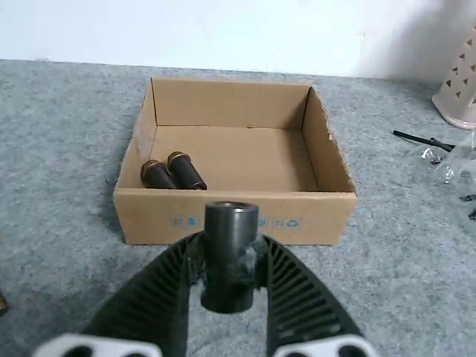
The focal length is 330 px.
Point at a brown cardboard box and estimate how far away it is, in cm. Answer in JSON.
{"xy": [256, 139], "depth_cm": 33.1}
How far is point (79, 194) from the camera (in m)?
0.261
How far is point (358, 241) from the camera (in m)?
0.250
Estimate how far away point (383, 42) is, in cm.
42.8
